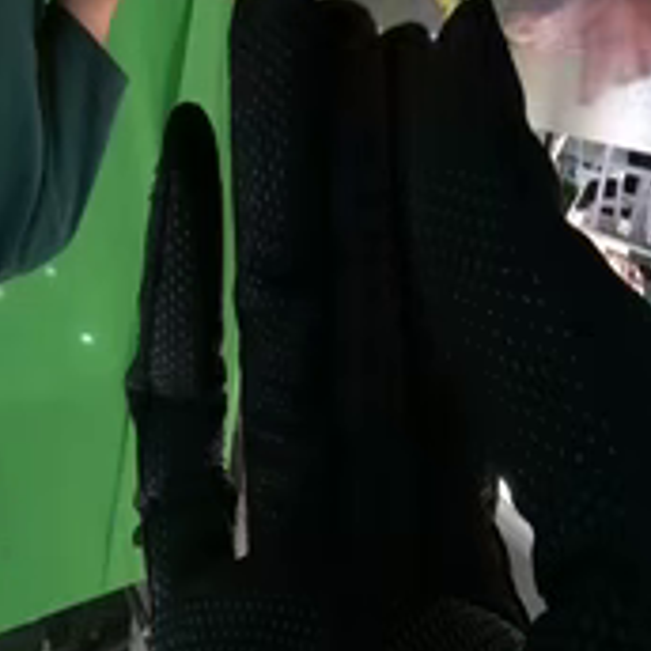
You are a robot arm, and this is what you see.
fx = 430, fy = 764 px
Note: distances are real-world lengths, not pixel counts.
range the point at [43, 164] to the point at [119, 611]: 2597 mm.
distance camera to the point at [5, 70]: 610 mm.
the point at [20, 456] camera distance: 1167 mm.
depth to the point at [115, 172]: 1179 mm.
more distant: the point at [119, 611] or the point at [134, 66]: The point at [119, 611].
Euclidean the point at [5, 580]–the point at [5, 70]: 969 mm.
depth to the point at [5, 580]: 1200 mm.
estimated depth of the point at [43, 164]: 683 mm.
